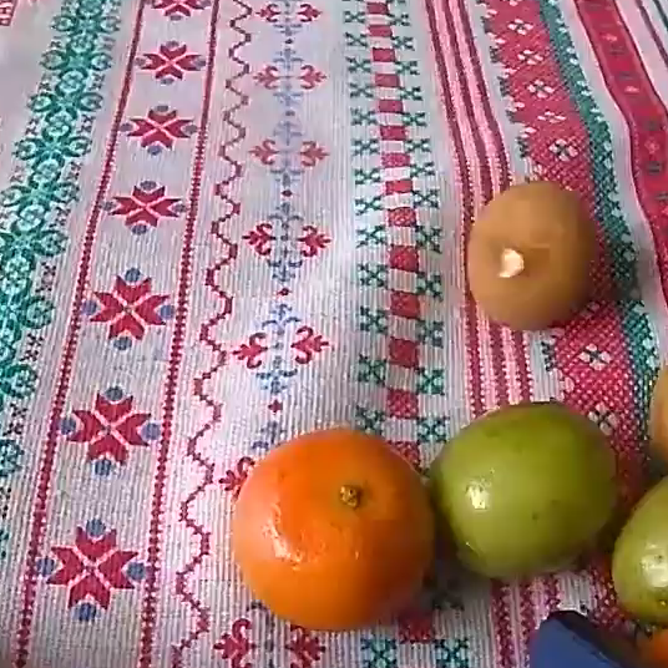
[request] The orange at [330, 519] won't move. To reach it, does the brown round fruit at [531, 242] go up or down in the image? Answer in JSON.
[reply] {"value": "down"}
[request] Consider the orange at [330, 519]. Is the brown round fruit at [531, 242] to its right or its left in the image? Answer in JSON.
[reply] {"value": "right"}
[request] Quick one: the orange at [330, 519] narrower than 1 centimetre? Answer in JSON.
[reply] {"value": false}
